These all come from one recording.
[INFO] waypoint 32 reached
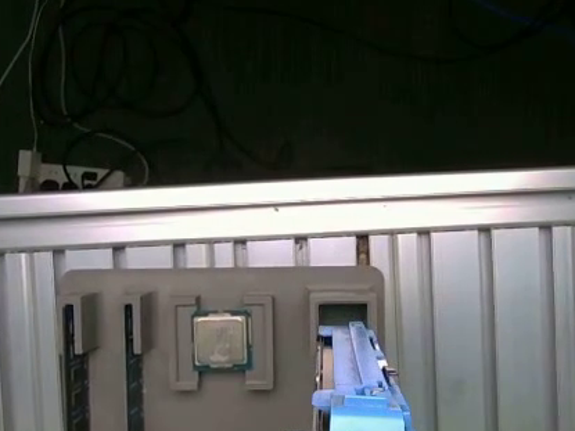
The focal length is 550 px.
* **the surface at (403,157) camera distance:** 119cm
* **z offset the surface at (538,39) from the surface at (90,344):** 84cm
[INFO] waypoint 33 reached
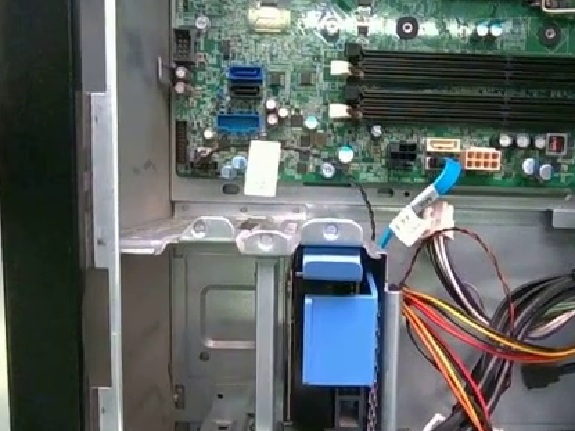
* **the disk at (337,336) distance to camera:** 15cm
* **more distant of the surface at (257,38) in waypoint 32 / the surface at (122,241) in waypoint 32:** the surface at (257,38) in waypoint 32
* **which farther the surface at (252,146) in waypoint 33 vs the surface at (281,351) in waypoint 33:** the surface at (252,146) in waypoint 33
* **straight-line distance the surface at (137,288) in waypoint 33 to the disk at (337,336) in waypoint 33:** 13cm
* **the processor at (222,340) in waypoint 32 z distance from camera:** 34cm
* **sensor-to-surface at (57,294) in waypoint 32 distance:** 37cm
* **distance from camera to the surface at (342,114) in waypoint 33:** 27cm
